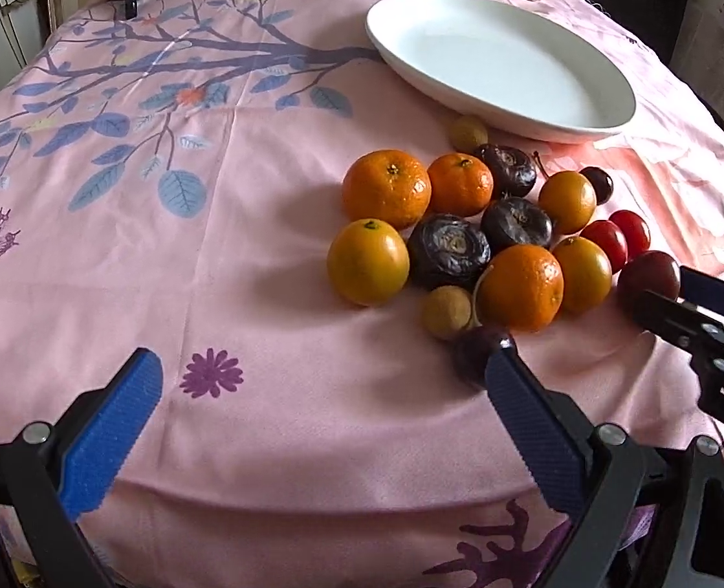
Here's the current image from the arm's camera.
Q1. Could you estimate how far point [486, 94] is from the camera? In m, please.
A1. It's about 0.274 meters away.

Q2. How far is point [574, 209] from where the picture was taken? In m, please.
A2. Around 0.196 meters.

Q3. I need to know if point [391, 496] is closer than 0.074 meters to the camera. Answer yes or no.
A3. No.

Q4. Where along the depth axis is point [437, 105], counting from the camera? In m, please.
A4. Somewhere near 0.268 meters.

Q5. What's the camera-distance offset of point [367, 217] beyond point [516, 488]? In m, please.
A5. Estimated 0.067 meters.

Q6. I'd like the distance from the camera to point [330, 568]. In m, please.
A6. 0.118 meters.

